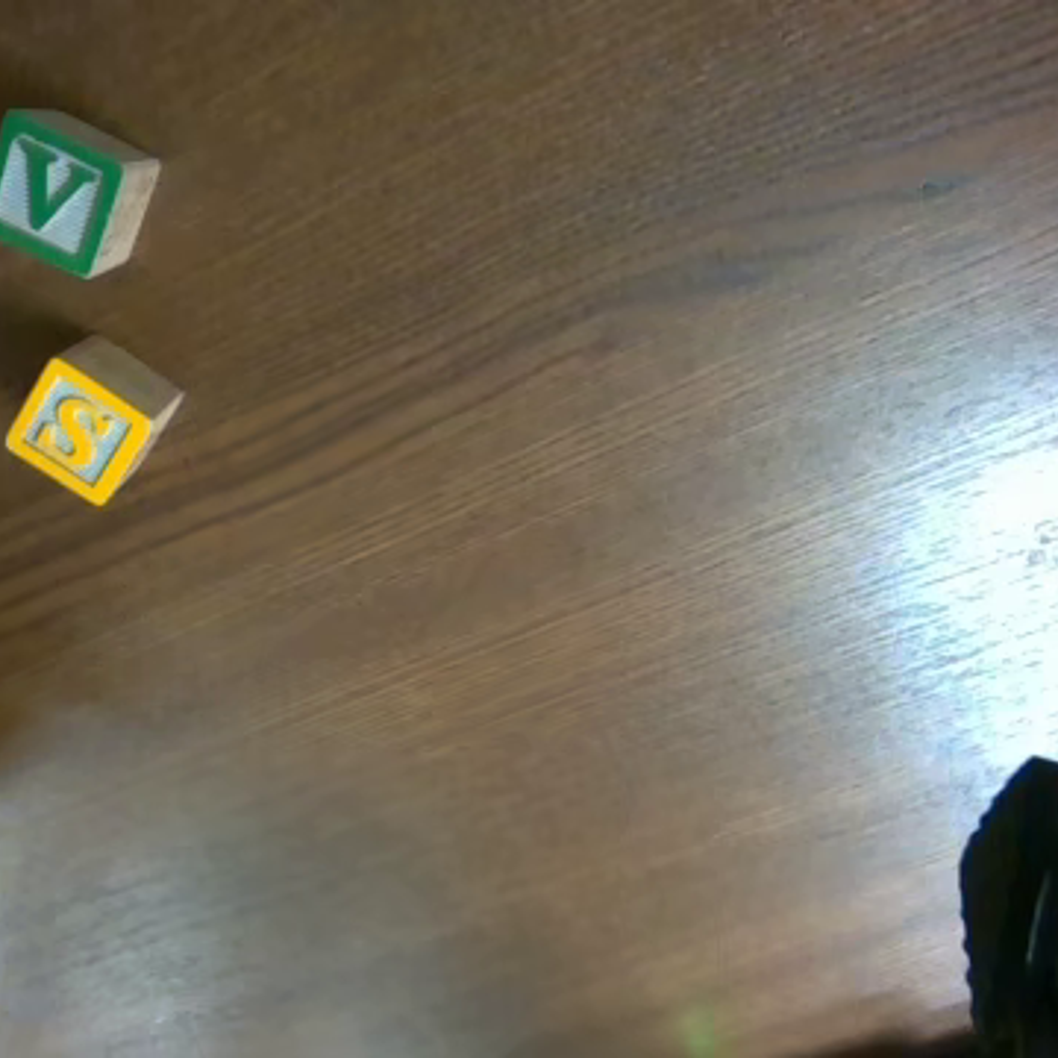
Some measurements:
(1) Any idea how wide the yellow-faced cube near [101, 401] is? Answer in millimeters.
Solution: 32
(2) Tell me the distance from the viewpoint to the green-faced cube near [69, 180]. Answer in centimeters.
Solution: 22.6
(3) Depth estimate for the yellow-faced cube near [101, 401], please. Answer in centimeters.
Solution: 24.7
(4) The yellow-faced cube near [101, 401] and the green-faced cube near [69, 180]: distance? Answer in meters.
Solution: 0.054
